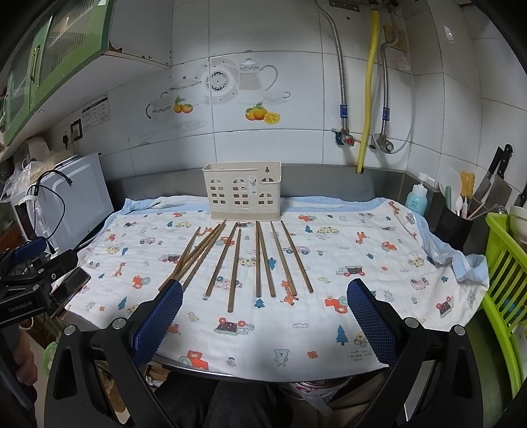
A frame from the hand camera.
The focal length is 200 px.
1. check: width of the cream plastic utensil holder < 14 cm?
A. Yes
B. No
B
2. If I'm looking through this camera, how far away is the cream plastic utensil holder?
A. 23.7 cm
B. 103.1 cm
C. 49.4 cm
C
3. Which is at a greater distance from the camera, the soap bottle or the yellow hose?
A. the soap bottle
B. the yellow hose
B
